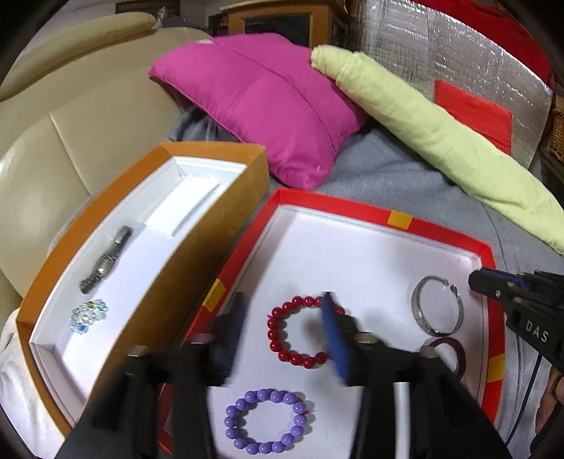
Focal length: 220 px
How far from the camera would you say the watch @ x=106, y=261 is? Reply in plain English. 198 millimeters or so.
What's the 3D distance the watch @ x=106, y=261 to the red tray @ x=353, y=208? Reply in plain English. Somewhere around 294 millimeters.
From this vantage point, how far off is the orange box @ x=197, y=254? Reply in plain English. 172 millimeters or so.
Is it the case that the green bolster @ x=441, y=141 lies farther from the camera than the red tray @ x=353, y=208? yes
camera to the spot at pixel x=220, y=239 distance pls
Reply in plain English. The depth is 198 millimeters.
how much farther is the magenta pillow @ x=268, y=102 compared to the spot at pixel x=251, y=303
Reply in plain English. Roughly 83 millimeters.
How far is the spot at pixel x=433, y=278 away from the orange box @ x=197, y=254? Reply in plain English. About 224 millimeters.
